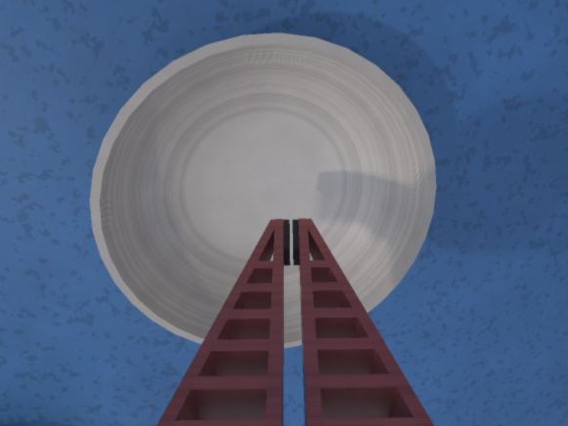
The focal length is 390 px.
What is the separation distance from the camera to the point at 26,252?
16.8cm

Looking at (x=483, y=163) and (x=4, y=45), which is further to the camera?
(x=483, y=163)

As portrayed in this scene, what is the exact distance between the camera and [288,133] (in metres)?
0.161

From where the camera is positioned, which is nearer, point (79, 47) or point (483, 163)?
point (79, 47)

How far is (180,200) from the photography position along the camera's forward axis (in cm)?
16.4

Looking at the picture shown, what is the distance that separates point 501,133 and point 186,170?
0.473 ft

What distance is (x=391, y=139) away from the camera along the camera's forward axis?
152mm

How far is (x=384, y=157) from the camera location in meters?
0.160

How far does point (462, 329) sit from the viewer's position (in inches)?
9.24

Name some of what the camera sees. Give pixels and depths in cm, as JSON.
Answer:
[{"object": "bowl", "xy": [255, 166], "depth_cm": 16.4}]

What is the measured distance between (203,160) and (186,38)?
0.045 m

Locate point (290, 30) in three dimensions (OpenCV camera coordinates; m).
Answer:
(0.002, -0.069, 0.148)

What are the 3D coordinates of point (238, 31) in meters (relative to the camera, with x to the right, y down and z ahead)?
(-0.017, -0.067, 0.145)

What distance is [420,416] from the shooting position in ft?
0.255

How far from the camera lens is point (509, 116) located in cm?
17.9

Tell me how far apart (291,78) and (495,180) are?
0.389ft

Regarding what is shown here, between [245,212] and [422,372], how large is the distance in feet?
0.532
